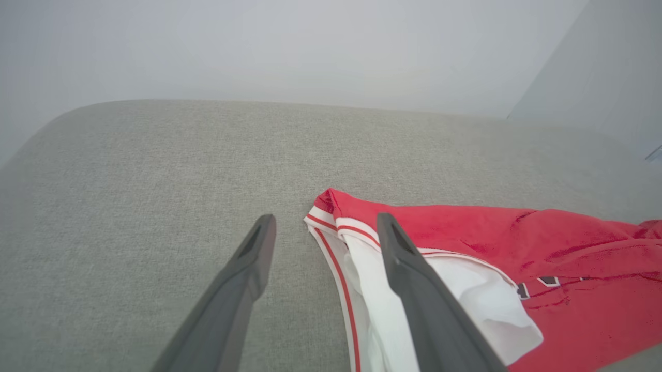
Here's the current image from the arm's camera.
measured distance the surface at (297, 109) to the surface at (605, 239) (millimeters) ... 419
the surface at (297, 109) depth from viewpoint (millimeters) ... 396
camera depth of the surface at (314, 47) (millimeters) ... 515
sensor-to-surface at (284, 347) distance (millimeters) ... 184
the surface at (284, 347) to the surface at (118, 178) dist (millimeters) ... 245
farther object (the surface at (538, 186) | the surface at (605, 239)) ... surface at (538, 186)
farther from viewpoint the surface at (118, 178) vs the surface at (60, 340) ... surface at (118, 178)
